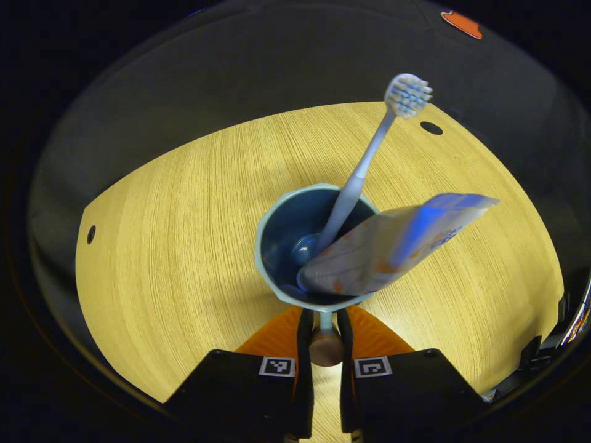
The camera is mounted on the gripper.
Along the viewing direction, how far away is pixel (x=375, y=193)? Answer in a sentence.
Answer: That's 10.8 inches.
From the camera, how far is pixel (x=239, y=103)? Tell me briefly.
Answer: Close to 13.3 inches.
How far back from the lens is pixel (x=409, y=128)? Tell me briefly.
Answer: Roughly 14.0 inches.
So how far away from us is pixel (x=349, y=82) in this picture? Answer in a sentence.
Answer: Its depth is about 12.8 inches.
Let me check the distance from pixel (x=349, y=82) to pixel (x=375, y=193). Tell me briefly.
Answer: ~12.3 inches
